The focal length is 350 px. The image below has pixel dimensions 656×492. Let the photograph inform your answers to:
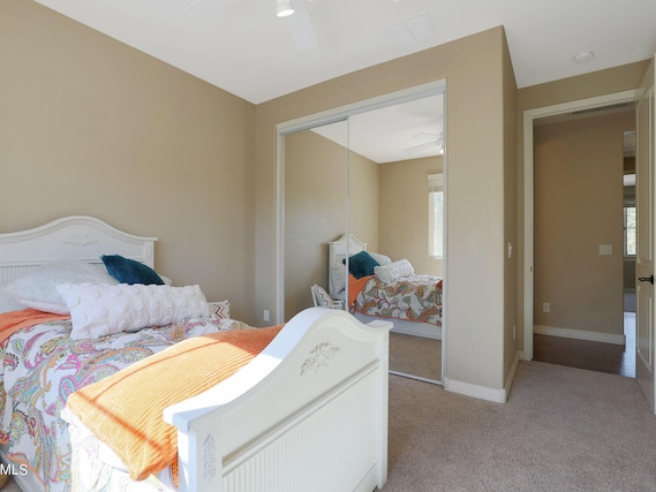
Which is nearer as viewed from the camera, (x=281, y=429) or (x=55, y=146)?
(x=281, y=429)

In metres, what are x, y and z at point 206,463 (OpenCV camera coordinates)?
(-0.26, 0.47, 0.74)

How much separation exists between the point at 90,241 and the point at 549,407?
3.37 meters

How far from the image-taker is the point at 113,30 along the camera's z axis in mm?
2477

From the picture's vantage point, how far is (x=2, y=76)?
2.03 m

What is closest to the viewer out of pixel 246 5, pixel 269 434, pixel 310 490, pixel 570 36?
pixel 269 434

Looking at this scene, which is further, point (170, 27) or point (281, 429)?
point (170, 27)

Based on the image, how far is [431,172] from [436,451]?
2018mm

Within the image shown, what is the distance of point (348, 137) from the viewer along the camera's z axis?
3263 millimetres

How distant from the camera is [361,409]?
148 centimetres

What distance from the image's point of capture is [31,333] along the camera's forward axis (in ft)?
5.16

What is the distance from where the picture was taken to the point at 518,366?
322 centimetres

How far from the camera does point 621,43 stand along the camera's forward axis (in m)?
2.72

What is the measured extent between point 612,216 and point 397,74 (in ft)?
9.86

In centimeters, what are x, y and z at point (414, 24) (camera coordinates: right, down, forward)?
(60, -154, 245)

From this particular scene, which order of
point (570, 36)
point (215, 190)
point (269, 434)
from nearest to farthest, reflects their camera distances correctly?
point (269, 434) < point (570, 36) < point (215, 190)

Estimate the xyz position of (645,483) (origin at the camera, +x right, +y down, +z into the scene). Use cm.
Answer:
(149, 112, 170)

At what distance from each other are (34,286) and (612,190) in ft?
17.4

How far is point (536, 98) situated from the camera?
11.3 ft

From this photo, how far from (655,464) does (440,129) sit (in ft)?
7.85

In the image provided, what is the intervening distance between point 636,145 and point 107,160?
408cm

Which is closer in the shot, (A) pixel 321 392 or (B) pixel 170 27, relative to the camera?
(A) pixel 321 392

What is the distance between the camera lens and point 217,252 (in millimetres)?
3371
